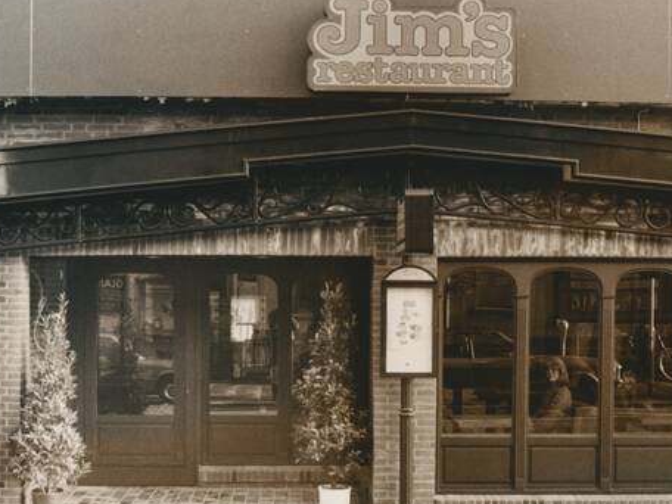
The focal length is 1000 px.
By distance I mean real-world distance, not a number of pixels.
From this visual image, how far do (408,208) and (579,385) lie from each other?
8.66ft

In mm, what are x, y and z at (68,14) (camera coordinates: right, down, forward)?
(-2543, -2264, 9747)

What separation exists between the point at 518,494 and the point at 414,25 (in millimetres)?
4678

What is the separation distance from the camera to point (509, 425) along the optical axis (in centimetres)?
995

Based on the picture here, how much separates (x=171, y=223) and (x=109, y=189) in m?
0.70

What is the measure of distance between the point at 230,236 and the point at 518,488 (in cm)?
379

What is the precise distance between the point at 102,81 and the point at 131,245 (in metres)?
1.58

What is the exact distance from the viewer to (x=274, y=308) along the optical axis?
1141cm

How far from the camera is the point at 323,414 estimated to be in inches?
386

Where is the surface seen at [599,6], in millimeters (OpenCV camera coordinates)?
(2569, -2397, 9748)

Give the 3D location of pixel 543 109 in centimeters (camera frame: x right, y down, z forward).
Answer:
(205, -141, 987)

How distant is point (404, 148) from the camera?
9.19m

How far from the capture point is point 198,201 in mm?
9788

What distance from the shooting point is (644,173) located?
9.44 m

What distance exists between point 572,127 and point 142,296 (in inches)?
198

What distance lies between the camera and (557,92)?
31.8 ft

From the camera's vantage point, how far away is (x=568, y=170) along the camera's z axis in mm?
9268

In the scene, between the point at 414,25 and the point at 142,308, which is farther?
the point at 142,308

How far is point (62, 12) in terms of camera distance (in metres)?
9.75
